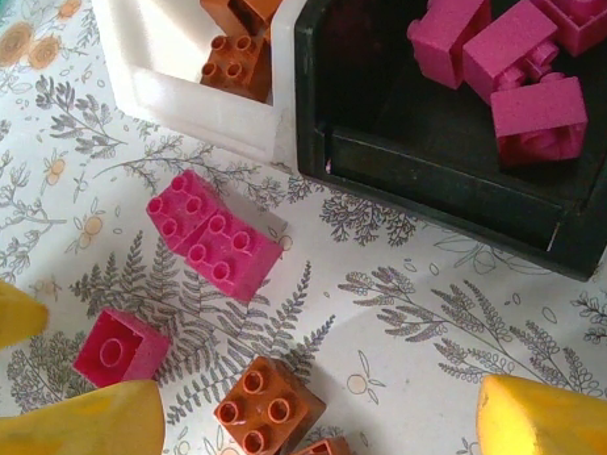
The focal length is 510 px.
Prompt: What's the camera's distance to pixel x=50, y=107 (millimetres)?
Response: 351

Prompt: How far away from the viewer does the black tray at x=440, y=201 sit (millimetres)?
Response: 190

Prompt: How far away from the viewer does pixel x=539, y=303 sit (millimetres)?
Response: 199

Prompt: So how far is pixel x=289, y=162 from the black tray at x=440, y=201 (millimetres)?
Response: 68

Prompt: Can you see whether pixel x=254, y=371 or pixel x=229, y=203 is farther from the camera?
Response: pixel x=229, y=203

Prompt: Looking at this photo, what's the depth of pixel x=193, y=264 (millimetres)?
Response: 242

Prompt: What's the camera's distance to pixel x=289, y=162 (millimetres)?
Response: 221

